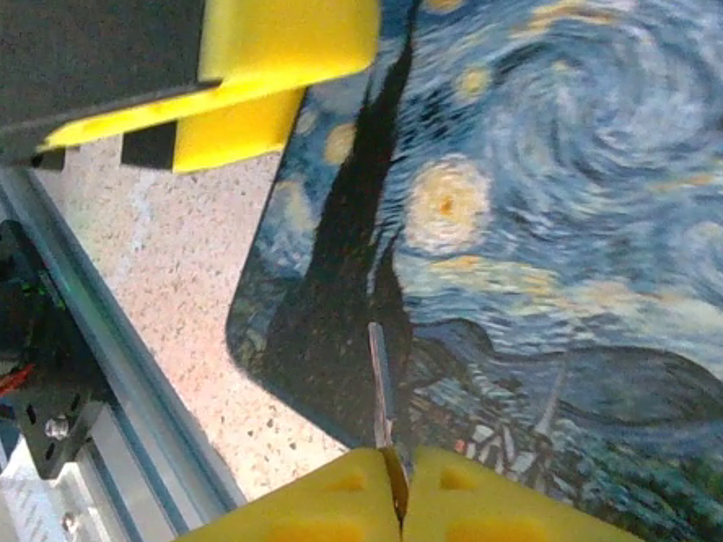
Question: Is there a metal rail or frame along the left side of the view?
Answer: Yes, a silvery metal rail runs along the left side.

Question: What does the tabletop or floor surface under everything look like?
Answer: It is a pale, speckled surface with small darker flecks.

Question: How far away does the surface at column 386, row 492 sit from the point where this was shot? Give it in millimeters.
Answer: 77 millimeters.

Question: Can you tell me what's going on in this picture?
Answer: Yellow gripper fingers hold a thin metallic object over a mat printed with a swirling night-sky painting, with a yellow and black object at the upper left and a metal rail on the left.

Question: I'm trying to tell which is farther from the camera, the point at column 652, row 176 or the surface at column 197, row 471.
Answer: The surface at column 197, row 471.

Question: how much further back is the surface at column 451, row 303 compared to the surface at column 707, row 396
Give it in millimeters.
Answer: 35 millimeters.

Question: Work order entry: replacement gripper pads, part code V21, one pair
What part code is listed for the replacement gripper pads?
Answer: The part code listed is V21.

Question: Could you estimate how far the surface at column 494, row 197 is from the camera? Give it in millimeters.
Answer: 135 millimeters.

